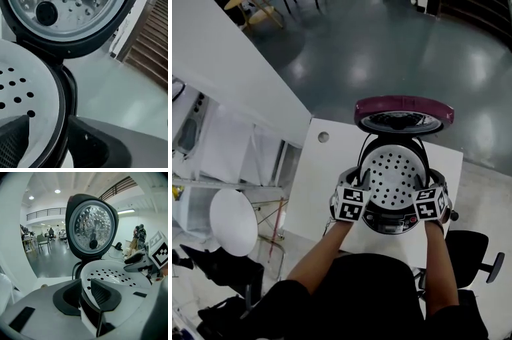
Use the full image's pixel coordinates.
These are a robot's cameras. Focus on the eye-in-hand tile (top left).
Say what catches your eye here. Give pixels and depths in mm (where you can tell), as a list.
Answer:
- grey floor (128, 93): 1625 mm
- staircase (156, 43)
- rice cooker (66, 96)

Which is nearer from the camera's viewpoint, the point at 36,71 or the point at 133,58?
the point at 36,71

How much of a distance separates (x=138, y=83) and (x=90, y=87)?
0.97 metres

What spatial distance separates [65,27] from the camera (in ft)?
0.56

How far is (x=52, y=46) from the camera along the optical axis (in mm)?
188

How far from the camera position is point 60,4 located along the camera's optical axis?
0.14 m

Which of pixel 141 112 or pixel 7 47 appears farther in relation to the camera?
pixel 141 112

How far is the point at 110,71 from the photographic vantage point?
5.989 ft

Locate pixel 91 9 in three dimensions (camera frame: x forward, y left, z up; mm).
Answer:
(141, -17, 108)

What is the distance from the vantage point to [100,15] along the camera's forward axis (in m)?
0.14

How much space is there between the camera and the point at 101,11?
138 mm

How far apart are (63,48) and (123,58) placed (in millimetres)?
2100

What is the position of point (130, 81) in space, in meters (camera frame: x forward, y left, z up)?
(1.846, -0.777, 0.027)

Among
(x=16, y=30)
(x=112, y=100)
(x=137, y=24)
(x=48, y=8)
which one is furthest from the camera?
(x=137, y=24)

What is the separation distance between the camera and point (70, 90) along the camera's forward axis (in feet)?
0.60

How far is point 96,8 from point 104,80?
1512mm

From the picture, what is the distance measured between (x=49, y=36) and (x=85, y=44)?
7.4 centimetres

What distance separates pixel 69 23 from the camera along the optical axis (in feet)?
0.54
